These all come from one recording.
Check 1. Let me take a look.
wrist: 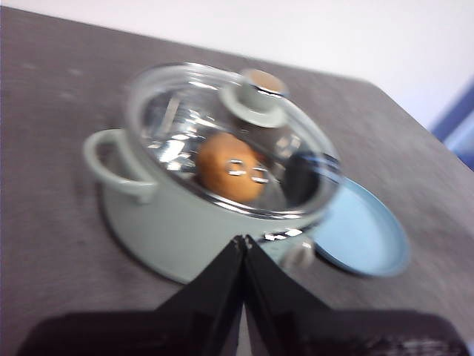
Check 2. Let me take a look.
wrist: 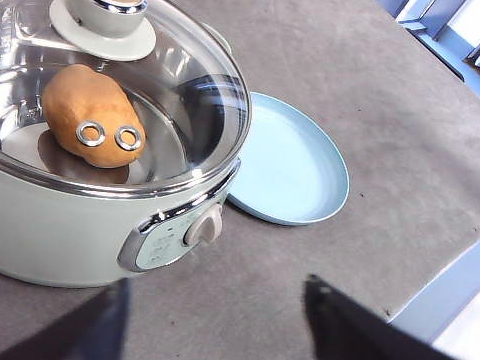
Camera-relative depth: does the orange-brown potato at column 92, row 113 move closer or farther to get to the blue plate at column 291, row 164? farther
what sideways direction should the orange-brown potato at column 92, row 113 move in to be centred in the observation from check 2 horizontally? right
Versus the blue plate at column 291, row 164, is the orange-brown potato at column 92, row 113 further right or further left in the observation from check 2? left
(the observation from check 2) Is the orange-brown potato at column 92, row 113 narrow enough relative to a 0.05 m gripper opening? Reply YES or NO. NO
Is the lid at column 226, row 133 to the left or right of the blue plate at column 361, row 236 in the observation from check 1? left
